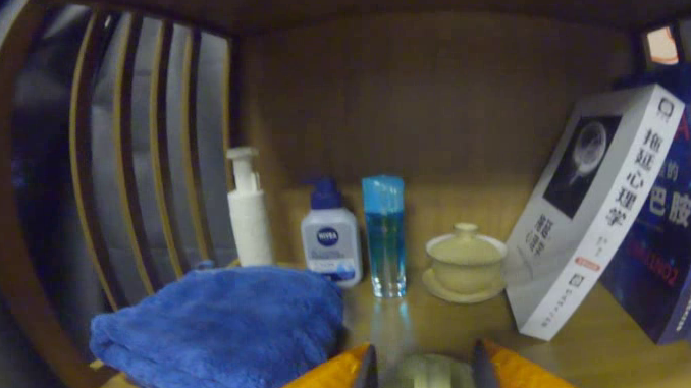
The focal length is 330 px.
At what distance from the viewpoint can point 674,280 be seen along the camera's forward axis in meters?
0.153

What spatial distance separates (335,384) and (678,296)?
0.256 m

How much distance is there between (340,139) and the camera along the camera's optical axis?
401 millimetres

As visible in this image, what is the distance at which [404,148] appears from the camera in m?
0.383

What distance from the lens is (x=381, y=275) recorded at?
0.326 m

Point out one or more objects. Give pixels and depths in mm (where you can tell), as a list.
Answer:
- white pump bottle (249,208): 359 mm
- wooden desk (642,382): 127 mm
- small blue-capped lotion bottle (330,238): 344 mm
- folded blue towel (220,335): 190 mm
- clear blue bottle (384,233)

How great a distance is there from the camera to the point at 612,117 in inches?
8.16

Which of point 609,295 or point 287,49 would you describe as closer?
point 609,295

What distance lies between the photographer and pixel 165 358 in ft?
0.548

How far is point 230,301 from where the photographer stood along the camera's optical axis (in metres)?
0.236

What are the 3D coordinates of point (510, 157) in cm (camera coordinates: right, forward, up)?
(18.6, 34.9, 5.2)

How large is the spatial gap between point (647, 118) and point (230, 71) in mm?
457

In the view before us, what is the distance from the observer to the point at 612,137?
0.197 meters

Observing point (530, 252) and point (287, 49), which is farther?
point (287, 49)

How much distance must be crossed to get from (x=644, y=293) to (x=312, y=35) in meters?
0.495

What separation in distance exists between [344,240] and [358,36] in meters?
0.279

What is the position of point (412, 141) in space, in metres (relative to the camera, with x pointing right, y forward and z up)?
(0.075, 0.378, 0.071)

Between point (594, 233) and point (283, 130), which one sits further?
point (283, 130)
